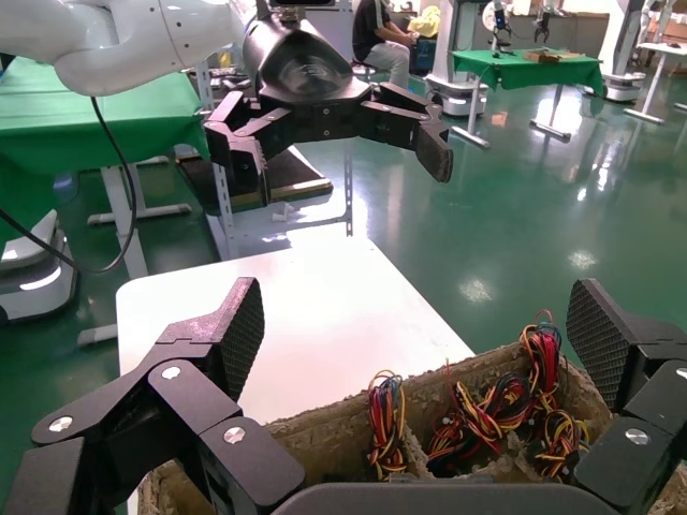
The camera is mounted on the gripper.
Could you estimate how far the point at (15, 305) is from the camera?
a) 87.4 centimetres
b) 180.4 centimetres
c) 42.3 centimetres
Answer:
b) 180.4 centimetres
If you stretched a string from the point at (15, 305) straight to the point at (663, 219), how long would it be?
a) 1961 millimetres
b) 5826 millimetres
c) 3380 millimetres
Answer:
c) 3380 millimetres
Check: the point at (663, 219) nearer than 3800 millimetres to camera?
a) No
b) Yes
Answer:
b) Yes
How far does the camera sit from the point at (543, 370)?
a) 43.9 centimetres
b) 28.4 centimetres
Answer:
a) 43.9 centimetres
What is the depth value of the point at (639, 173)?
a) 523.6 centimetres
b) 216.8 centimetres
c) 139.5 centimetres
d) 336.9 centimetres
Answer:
d) 336.9 centimetres
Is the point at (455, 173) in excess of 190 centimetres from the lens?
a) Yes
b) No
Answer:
a) Yes
